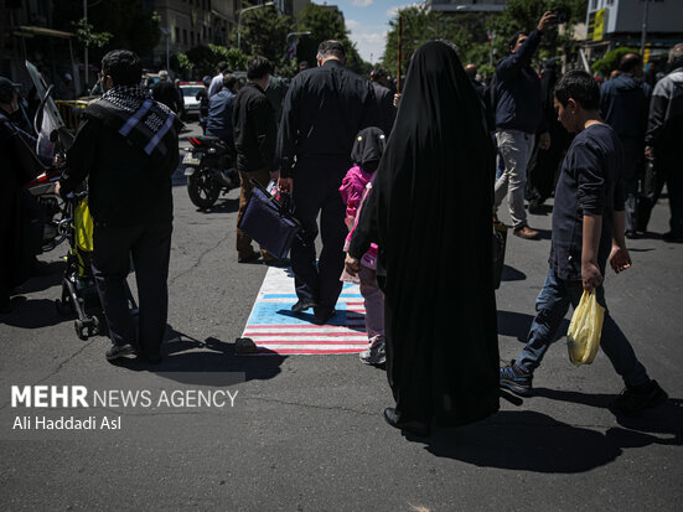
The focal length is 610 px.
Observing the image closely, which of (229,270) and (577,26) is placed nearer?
(229,270)

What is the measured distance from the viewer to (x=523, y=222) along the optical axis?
25.7ft

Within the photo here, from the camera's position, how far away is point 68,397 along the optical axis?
378 centimetres

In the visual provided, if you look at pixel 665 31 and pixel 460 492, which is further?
pixel 665 31

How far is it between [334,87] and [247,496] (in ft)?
10.4

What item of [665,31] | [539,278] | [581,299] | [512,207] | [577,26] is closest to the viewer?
[581,299]

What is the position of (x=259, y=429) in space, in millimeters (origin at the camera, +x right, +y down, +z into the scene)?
(-452, 961, 3384)

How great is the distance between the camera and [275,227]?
497cm

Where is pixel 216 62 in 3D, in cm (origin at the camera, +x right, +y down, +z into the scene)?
(-1021, -1578, 4995)

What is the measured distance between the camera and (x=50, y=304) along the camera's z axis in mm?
5506

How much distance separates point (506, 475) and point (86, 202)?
3426 millimetres

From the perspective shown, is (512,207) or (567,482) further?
(512,207)

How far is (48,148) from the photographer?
17.3ft

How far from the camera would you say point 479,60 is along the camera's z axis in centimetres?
7005

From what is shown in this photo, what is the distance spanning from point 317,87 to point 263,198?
0.99 m

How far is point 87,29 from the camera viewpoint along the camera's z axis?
31710mm

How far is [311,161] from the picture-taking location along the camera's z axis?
4909 millimetres

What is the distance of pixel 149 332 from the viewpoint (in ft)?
13.7

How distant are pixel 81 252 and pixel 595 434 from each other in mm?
3779

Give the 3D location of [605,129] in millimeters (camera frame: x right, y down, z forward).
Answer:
(1429, -684, 3267)

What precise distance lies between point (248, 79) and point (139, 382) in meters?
3.74

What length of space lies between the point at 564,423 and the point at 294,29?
7580 centimetres

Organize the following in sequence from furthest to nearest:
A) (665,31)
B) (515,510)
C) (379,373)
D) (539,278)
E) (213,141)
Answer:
1. (665,31)
2. (213,141)
3. (539,278)
4. (379,373)
5. (515,510)
